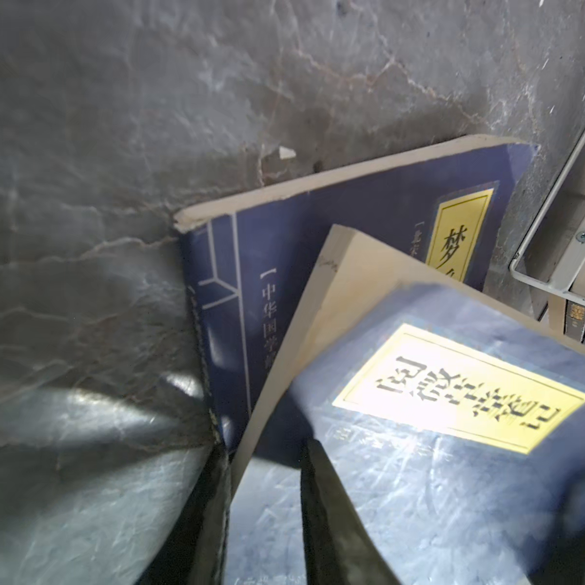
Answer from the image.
After flipping this image so left swaps with right, is the dark-covered book seen at [488, 435] on the right or left? -> Left.
If the gripper needs to reach the navy book seen at [426, 200], does it go right or left from the camera's viewpoint? -> Right.
If air were blown at the dark-covered book seen at [488, 435] from the photo's middle outward, which way would the dark-covered book seen at [488, 435] be pushed, right or left? -> Right.
